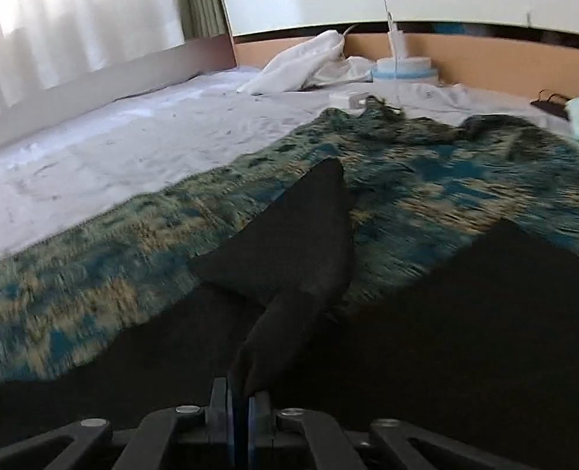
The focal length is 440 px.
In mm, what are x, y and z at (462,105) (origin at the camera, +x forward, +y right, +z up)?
(663, 286, 217)

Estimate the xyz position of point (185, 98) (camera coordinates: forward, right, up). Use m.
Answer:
(1.156, -0.279, 0.384)

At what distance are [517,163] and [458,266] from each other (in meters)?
0.211

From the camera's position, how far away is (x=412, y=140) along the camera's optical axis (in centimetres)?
51.7

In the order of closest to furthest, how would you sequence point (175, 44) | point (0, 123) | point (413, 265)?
point (413, 265) < point (0, 123) < point (175, 44)

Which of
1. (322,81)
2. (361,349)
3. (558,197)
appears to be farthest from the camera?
(322,81)

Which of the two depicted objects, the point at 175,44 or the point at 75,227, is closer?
the point at 75,227

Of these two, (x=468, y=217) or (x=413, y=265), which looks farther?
(x=468, y=217)

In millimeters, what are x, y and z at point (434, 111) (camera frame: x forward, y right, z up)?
(662, 234, 202)

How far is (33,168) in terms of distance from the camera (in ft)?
2.866

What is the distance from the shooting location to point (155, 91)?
4.904ft

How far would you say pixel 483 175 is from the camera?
0.424 metres

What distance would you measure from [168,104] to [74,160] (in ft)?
1.292

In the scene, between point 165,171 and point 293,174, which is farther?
point 165,171

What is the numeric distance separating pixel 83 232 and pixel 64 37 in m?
1.224

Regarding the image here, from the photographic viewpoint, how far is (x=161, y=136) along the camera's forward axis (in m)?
0.817

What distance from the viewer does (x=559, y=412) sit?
18.6 cm

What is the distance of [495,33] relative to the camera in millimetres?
748

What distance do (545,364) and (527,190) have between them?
22.0 cm

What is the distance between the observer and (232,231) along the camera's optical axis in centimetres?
42.3

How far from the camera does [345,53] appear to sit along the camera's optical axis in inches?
41.63

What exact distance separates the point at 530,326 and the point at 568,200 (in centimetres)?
18.4

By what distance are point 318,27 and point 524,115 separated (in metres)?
0.738
